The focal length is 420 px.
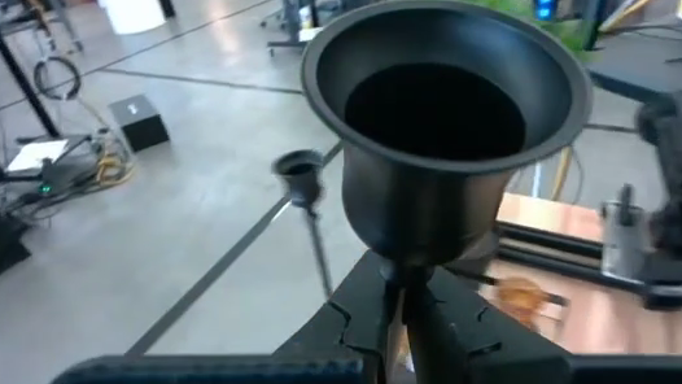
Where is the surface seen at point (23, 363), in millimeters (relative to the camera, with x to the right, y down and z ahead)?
(-1258, 683, 1694)

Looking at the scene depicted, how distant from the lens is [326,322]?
0.221ft

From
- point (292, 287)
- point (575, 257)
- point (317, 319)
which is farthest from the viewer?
point (292, 287)

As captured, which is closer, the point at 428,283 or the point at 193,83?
the point at 428,283

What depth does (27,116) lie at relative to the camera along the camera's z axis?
11.159 ft

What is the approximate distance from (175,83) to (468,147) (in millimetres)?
4403

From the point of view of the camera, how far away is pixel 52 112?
3476mm

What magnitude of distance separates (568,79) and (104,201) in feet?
9.567

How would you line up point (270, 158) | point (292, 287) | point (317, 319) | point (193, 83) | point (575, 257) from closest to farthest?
point (317, 319), point (575, 257), point (292, 287), point (270, 158), point (193, 83)

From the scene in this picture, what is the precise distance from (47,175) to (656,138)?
10.337ft

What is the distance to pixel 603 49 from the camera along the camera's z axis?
0.962 metres

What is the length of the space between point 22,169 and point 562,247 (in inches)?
123.43

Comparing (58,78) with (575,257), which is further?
(58,78)

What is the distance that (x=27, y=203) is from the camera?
2588mm

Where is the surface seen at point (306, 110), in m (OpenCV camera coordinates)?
(-0.261, -0.621, 3.245)

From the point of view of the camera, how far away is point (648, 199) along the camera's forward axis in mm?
2012

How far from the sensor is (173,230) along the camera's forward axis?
226.9 centimetres

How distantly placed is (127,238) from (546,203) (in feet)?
7.053

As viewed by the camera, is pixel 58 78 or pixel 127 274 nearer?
pixel 127 274

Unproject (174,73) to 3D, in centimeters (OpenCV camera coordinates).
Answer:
(-165.1, -117.7, 422.8)

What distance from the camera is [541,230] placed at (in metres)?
0.683

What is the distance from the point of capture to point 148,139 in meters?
3.069
